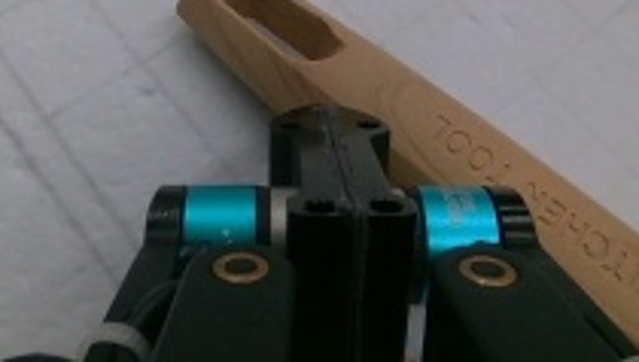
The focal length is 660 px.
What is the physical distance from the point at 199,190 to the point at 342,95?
0.03m

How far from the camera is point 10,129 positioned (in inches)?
4.11

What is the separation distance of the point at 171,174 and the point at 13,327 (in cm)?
3.3

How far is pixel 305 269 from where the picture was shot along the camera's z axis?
0.08 m

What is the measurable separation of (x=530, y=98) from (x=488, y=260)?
61 mm

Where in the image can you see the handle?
[464, 177]

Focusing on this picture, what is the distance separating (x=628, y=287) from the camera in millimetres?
88

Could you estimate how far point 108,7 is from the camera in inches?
4.60

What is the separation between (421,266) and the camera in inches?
3.14

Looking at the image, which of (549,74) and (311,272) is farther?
(549,74)

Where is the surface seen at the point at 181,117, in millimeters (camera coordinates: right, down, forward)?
(-24, -11, 111)

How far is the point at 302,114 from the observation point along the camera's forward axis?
9.4cm

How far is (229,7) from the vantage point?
105mm

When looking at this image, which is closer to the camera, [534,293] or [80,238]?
[534,293]

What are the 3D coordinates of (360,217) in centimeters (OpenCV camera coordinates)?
(0.4, 0.4, 7.4)

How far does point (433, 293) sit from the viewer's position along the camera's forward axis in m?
0.07

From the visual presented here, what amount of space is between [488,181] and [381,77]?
21mm
